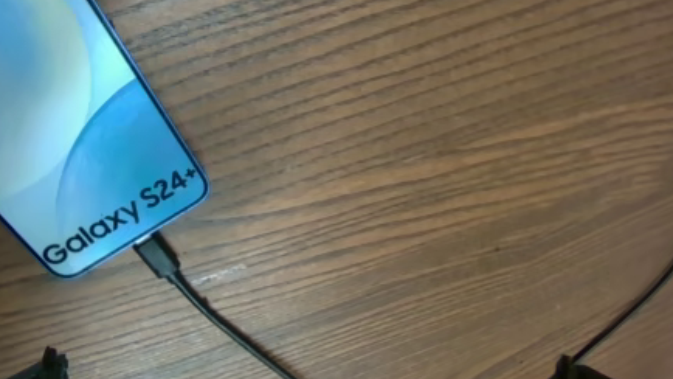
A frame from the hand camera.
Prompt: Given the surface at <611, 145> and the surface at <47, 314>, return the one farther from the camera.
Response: the surface at <611, 145>

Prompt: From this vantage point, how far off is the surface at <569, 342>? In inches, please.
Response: 15.1 inches

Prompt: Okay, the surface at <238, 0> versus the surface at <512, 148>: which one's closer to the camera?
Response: the surface at <238, 0>

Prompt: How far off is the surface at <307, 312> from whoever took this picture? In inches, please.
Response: 10.7 inches

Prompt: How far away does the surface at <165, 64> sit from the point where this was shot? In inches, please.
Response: 7.8 inches

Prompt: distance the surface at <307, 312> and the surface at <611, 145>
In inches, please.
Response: 8.5 inches

